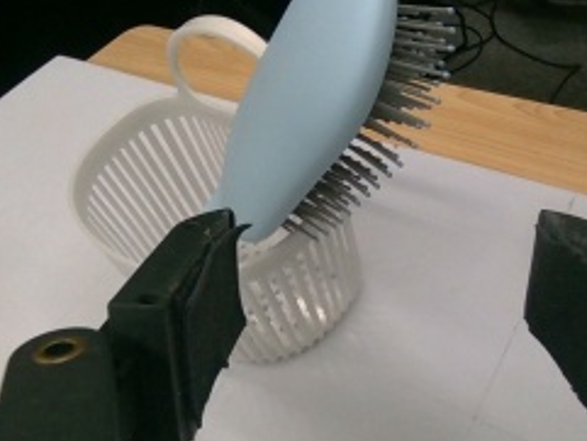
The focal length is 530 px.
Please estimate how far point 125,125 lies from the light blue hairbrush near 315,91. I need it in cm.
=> Around 17.1 cm, point to point.
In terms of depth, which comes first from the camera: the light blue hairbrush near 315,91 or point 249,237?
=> The light blue hairbrush near 315,91, it seems.
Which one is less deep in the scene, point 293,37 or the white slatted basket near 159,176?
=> The nearer one is point 293,37.
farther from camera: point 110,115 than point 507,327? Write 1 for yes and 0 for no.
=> 1
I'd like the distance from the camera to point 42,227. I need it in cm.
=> Roughly 39.6 cm.
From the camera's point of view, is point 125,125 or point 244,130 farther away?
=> The farther one is point 125,125.
